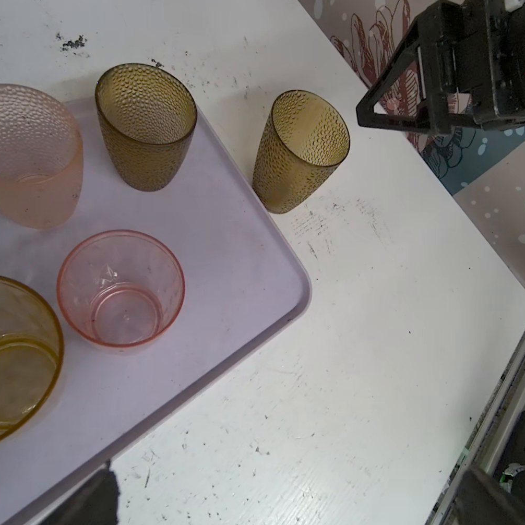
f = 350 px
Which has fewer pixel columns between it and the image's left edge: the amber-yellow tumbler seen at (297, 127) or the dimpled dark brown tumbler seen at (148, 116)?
the dimpled dark brown tumbler
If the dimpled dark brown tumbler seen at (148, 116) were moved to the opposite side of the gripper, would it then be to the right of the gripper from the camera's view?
yes
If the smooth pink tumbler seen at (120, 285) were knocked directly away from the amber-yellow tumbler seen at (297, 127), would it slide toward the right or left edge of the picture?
left
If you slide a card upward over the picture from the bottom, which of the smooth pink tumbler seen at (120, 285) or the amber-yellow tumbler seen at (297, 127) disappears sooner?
the smooth pink tumbler
